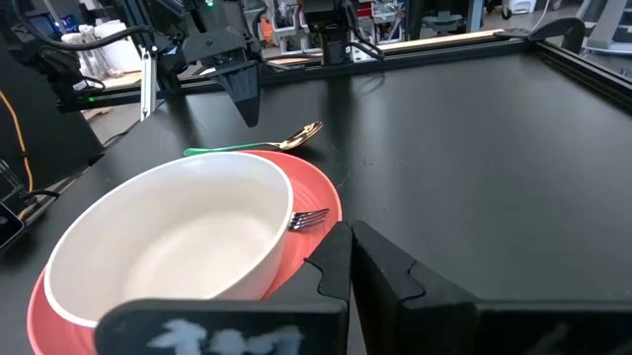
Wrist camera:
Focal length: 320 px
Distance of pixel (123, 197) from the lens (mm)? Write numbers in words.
Two hundred sixty-eight millimetres.

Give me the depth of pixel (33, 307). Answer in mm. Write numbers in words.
Two hundred twenty-six millimetres.

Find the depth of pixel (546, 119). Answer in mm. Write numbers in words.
Three hundred ninety-nine millimetres.

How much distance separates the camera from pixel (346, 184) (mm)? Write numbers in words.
Three hundred fifty-two millimetres.

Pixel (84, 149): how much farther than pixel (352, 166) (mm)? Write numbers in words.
One thousand seven hundred seventy-two millimetres.

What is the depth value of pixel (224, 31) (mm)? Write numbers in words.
Two hundred ninety-two millimetres.

